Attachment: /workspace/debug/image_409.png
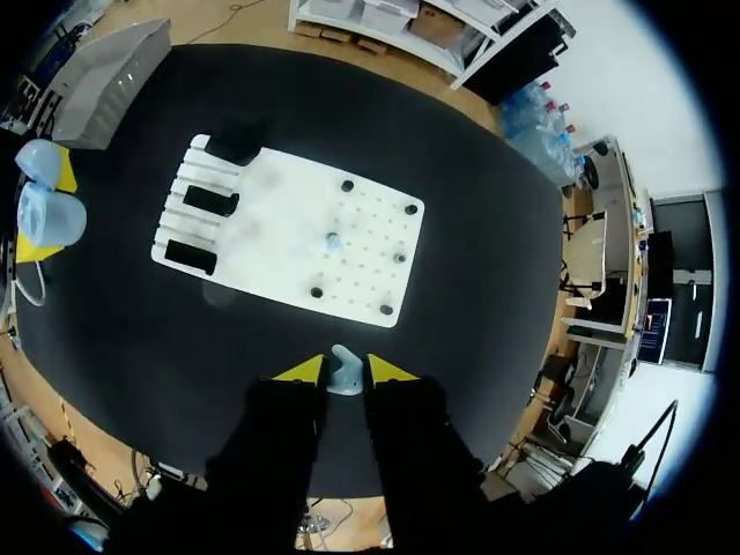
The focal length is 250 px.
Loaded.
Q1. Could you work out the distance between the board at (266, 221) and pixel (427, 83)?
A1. Approximately 1551 millimetres

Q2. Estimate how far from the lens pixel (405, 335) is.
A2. Approximately 288 millimetres

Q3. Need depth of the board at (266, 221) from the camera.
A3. Approximately 241 millimetres

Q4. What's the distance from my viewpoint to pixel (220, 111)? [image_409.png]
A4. Approximately 227 millimetres

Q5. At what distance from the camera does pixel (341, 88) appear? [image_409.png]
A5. Approximately 268 millimetres

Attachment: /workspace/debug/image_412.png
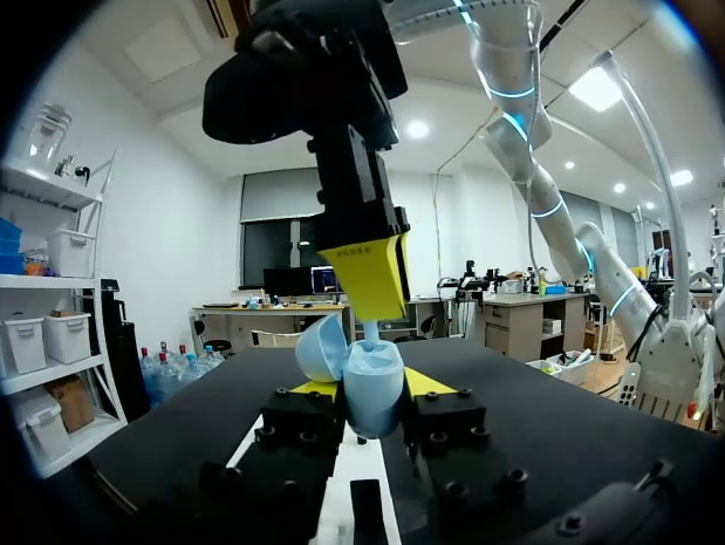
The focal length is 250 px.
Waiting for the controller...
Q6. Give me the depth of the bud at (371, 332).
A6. Approximately 106 millimetres

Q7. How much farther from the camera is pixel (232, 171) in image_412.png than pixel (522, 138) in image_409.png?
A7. 1654 millimetres

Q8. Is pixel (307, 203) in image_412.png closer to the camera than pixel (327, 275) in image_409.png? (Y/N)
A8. N

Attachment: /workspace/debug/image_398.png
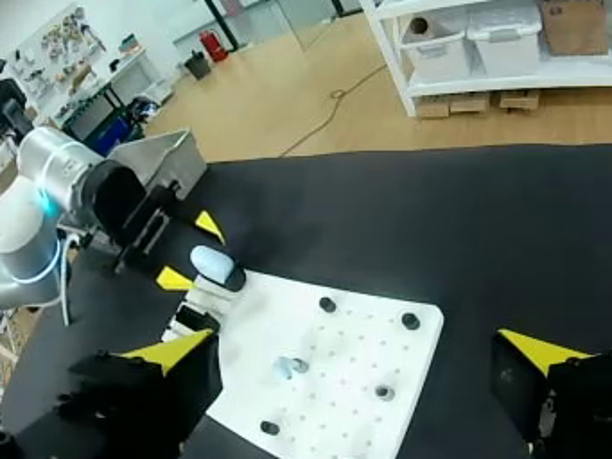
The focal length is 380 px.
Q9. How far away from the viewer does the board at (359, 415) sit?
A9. Approximately 258 millimetres

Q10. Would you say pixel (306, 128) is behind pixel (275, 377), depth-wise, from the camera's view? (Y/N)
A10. Y

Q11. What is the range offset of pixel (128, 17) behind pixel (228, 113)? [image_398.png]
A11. Approximately 1232 millimetres

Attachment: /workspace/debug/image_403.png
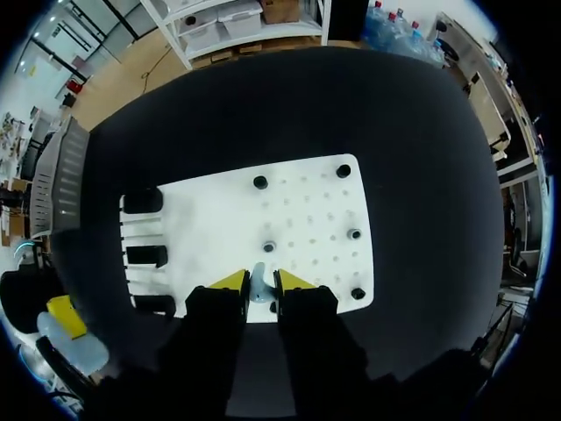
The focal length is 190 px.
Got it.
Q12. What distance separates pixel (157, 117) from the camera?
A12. Approximately 215 millimetres

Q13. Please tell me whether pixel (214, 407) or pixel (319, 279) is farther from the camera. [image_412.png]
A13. Pixel (319, 279)

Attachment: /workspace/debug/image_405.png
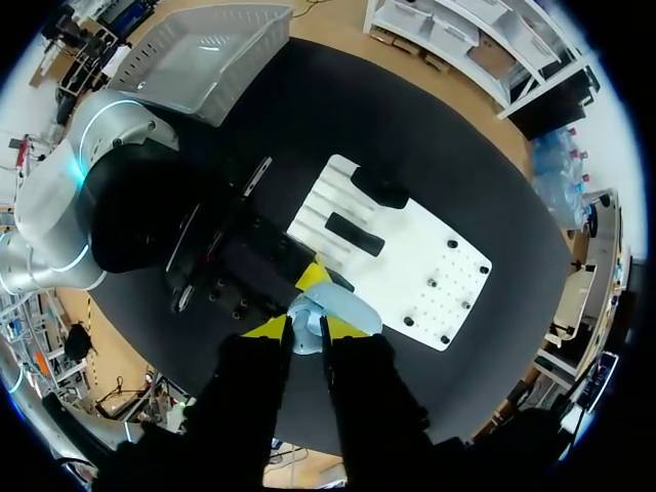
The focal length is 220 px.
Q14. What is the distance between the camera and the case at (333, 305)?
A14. Approximately 108 millimetres

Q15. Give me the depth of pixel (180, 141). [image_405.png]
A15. Approximately 267 millimetres

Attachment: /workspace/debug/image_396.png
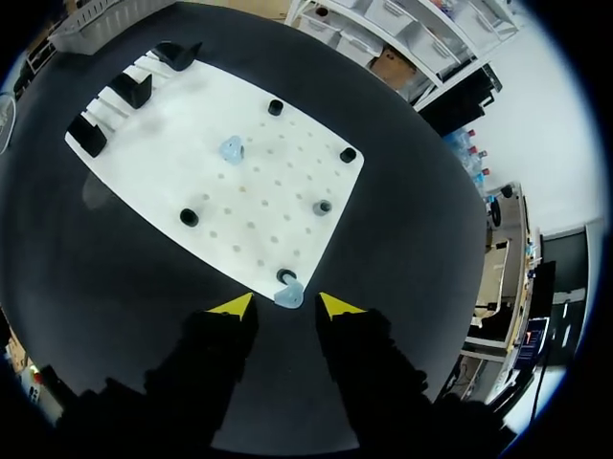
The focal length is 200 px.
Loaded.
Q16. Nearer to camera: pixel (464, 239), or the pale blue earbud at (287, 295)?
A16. The pale blue earbud at (287, 295)

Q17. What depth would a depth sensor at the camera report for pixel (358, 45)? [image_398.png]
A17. Approximately 2673 millimetres

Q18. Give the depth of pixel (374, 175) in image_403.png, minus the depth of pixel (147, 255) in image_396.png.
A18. 50 millimetres

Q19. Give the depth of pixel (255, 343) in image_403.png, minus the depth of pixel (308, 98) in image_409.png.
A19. -93 millimetres

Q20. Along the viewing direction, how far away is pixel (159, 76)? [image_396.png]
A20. Approximately 134 millimetres

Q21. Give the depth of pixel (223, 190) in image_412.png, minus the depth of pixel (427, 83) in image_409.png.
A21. 1756 millimetres

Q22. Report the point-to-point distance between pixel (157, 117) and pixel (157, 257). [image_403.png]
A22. Approximately 200 millimetres

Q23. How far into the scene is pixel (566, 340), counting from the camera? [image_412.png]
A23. Approximately 1491 millimetres

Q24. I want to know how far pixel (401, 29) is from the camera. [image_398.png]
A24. Approximately 1565 millimetres

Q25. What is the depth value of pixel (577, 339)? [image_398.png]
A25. Approximately 209 millimetres

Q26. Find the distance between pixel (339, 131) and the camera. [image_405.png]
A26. Approximately 263 millimetres

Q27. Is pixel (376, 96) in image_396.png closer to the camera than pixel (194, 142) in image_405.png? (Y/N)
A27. Y

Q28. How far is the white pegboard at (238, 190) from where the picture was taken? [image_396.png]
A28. Approximately 147 millimetres

